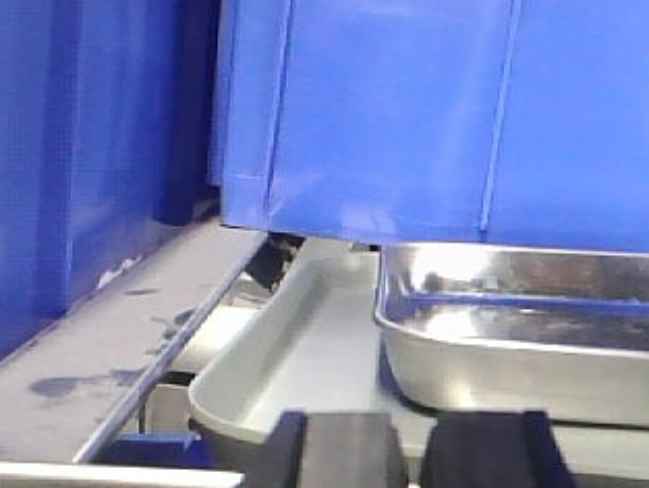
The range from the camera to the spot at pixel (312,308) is 0.425 metres.
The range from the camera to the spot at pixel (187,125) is 0.494 metres.
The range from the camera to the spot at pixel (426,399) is 0.315 metres.
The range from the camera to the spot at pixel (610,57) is 0.457 metres.
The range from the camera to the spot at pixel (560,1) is 0.450 metres.
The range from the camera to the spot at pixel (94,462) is 0.221 metres.
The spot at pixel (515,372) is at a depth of 0.299 metres.
